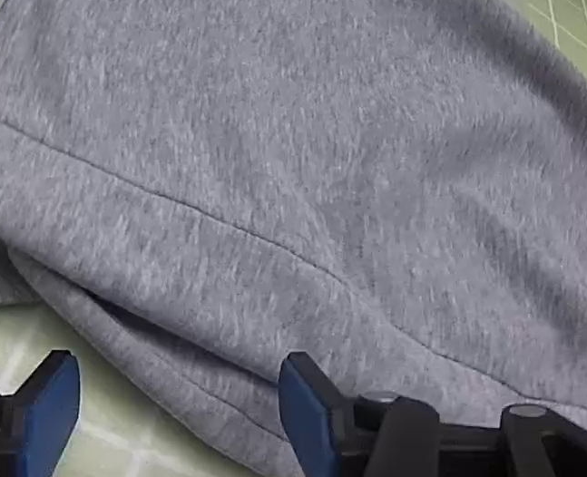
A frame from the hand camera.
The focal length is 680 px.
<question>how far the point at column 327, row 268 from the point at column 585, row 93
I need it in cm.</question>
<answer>Estimated: 18.6 centimetres.</answer>
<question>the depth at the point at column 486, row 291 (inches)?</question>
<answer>About 8.7 inches.</answer>
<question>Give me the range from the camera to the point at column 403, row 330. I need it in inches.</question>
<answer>Its depth is about 7.9 inches.</answer>
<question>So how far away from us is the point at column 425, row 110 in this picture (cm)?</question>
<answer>About 25.5 centimetres.</answer>
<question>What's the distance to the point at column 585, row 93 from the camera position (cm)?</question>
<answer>Around 29.8 centimetres.</answer>
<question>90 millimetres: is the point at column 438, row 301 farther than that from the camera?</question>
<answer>Yes.</answer>
